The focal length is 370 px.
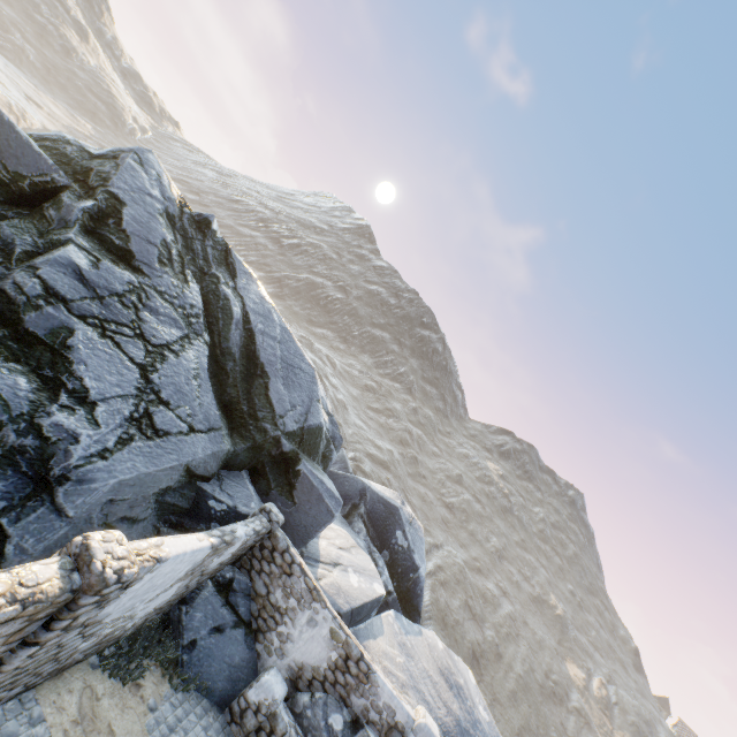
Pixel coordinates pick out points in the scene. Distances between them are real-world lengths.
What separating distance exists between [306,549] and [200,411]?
6483mm

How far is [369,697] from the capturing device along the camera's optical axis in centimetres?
907

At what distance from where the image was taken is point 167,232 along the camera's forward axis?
11859 mm

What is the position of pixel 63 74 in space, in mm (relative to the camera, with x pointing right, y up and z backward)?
(-65505, 63276, -79250)

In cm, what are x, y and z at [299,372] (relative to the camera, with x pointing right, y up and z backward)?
(-277, -16, -1491)

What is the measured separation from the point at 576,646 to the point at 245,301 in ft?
224

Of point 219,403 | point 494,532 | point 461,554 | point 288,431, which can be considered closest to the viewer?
point 219,403

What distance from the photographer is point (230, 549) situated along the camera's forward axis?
8.48 m

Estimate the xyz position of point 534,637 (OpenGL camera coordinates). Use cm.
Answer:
(2031, -3281, -4497)

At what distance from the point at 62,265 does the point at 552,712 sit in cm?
5189

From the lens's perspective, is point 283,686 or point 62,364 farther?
point 283,686

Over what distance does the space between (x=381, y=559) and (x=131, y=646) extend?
1120cm

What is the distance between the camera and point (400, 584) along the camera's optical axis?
1772 cm

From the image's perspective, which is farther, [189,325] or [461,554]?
[461,554]

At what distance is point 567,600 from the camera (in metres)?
66.1

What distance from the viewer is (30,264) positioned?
8398 millimetres

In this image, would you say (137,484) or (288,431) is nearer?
(137,484)

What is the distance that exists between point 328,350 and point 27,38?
88747mm

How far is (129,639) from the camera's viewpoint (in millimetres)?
7738

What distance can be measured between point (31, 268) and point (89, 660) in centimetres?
811

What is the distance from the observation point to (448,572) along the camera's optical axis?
38781 millimetres

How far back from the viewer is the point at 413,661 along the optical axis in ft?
43.3

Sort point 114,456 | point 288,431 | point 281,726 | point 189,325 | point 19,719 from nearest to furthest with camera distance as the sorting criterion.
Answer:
point 19,719 < point 114,456 < point 281,726 < point 189,325 < point 288,431
